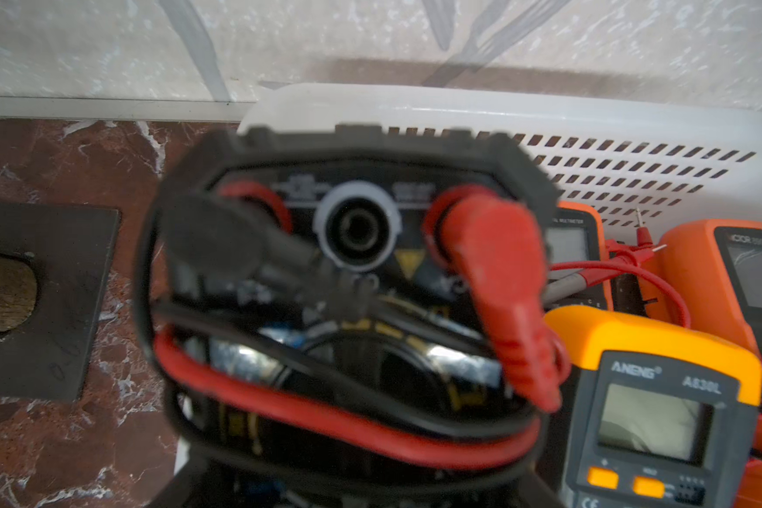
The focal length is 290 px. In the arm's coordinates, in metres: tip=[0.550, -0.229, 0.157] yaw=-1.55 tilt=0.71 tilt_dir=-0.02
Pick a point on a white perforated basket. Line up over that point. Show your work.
White perforated basket: at (677, 162)
Going straight down, the gripper lands at: (348, 374)
Offset right in the picture ~ 0.200 m
Offset up in the picture ~ 0.124 m
Picture right, in the arm's axes = (cos(yaw), sin(yaw)) = (cos(-1.55), sin(-1.55)) = (0.021, -1.000)
Picture up, in the arm's axes = (-sin(yaw), cos(yaw)) = (1.000, 0.021)
Move = offset right * picture right + offset up * picture up = 0.200 * (0.021, -1.000) + 0.124 * (1.000, 0.021) = (0.128, -0.197) m
Target = tip + move = (0.550, -0.229) + (0.128, -0.197) = (0.678, -0.426) m
Length of the move = sqrt(0.128**2 + (-0.197)**2) = 0.235 m
Lined up to begin with (within 0.02 m)? 0.235 >= 0.02, so no
